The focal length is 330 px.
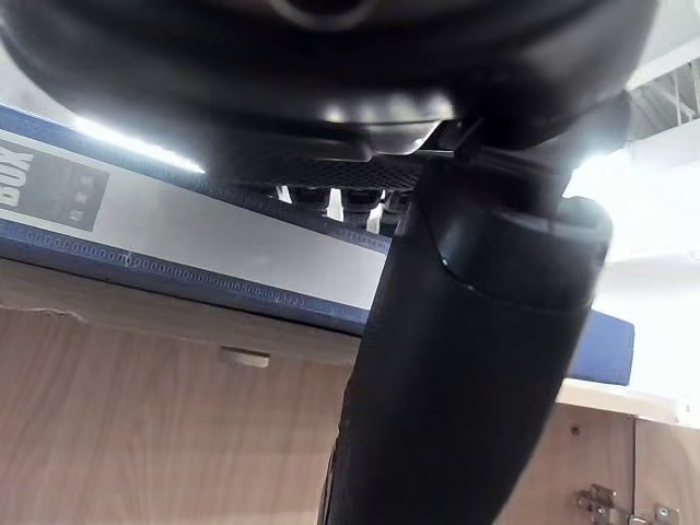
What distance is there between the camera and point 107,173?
0.271 feet

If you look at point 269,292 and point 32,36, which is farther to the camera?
point 269,292

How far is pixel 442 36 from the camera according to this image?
0.04 m

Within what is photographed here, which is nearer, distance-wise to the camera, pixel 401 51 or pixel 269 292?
pixel 401 51

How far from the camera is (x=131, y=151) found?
0.277 ft

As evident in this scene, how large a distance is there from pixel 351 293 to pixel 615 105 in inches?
2.86

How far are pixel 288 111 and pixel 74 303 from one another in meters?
0.10

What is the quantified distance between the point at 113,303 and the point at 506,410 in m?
0.11

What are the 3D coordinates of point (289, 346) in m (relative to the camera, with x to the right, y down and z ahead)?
(-0.025, 0.023, 0.112)

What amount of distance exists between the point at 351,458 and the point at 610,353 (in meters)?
0.14

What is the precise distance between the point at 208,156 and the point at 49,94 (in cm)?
2.2

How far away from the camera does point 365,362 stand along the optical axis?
2.41 inches

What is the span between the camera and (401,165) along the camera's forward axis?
0.228 ft

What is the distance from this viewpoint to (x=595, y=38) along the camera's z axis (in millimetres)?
37

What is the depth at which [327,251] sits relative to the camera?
98 mm

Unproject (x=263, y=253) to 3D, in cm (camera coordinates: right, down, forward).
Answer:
(-2.8, -0.8, 9.2)

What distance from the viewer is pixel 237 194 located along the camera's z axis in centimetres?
9.2

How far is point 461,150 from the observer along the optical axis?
0.163 ft

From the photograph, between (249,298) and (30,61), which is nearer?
(30,61)

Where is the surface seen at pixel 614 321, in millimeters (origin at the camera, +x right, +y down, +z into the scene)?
(115, 18, 148)
